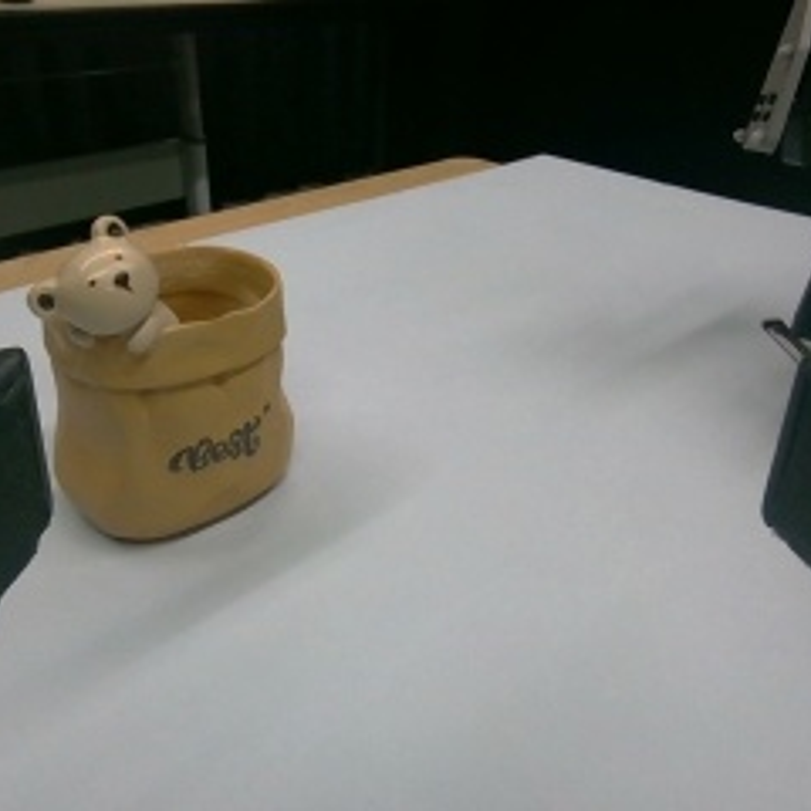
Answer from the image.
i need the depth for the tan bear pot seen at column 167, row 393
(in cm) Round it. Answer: 22 centimeters
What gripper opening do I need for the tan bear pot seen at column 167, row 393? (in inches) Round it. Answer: 3 inches
